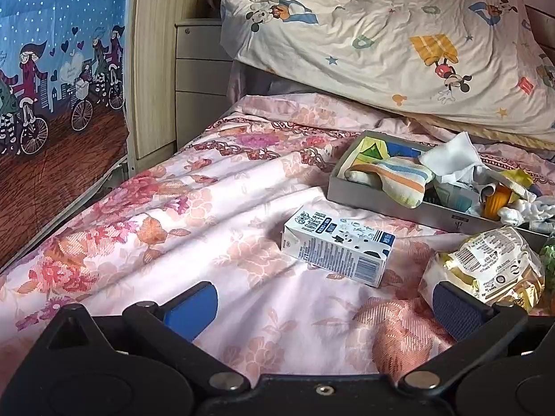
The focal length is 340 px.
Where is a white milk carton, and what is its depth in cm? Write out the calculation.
Pixel: (347, 247)
Opposite edges: (285, 224), (386, 261)
Span in the image = √((386 − 285)² + (261 − 224)²) = 108 px
Physical span ≈ 11.1 cm
Distance from the camera = focal length × physical span ÷ span in the image = 340 × 11.1 ÷ 108 = 34.9 cm
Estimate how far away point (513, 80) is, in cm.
68.9
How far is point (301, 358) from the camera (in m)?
0.242
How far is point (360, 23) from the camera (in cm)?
75.7
